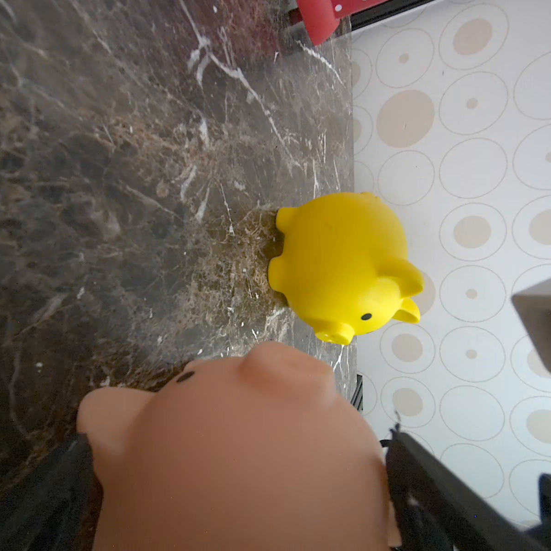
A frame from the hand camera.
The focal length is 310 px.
1. Which side of the yellow piggy bank, right or left in the camera view, faces away from the pink pig?
right
2. Subtracting the camera distance of the pink pig from that of the yellow piggy bank, is the result negative or positive?
positive
3. Passing an item from the spot of the pink pig to the spot of the yellow piggy bank, which image direction does it move: right or left?
right
